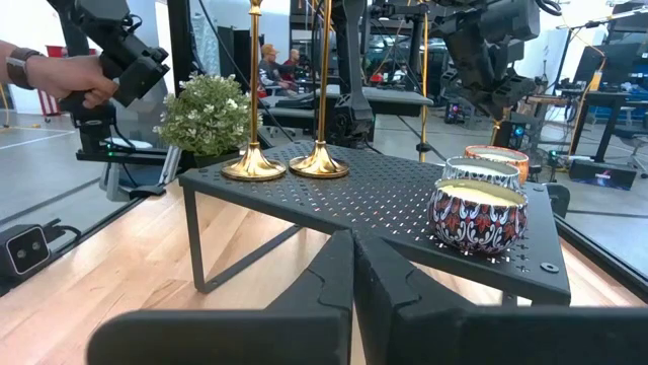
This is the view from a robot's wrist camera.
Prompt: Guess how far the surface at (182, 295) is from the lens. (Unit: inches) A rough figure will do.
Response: 14 in

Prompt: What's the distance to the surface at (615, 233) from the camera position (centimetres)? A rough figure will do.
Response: 249 cm

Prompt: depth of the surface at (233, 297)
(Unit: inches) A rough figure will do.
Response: 14 in

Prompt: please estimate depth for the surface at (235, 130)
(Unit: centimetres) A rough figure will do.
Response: 57 cm

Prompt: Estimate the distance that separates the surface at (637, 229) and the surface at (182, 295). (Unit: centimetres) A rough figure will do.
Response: 345 cm

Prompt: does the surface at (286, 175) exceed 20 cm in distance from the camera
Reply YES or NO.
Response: YES

